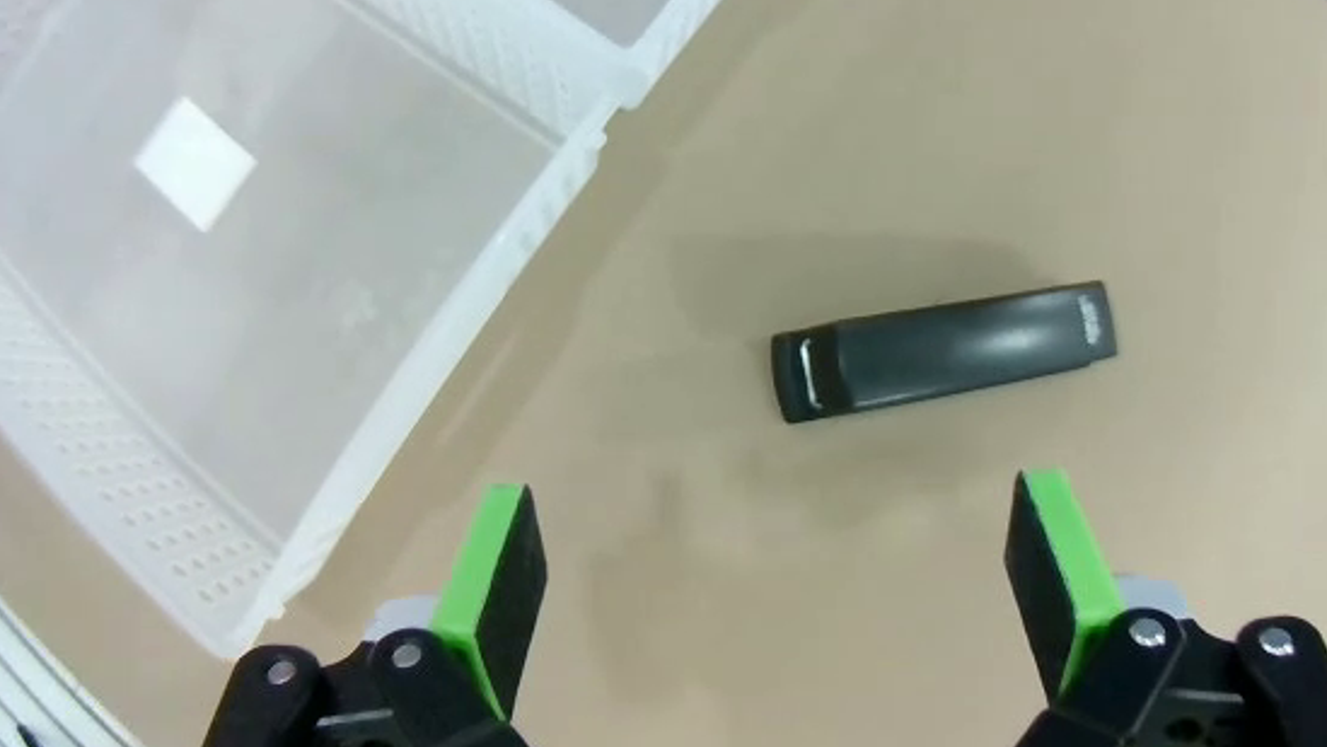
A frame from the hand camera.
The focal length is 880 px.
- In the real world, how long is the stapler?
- 12.2 centimeters
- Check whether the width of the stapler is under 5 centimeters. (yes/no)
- yes
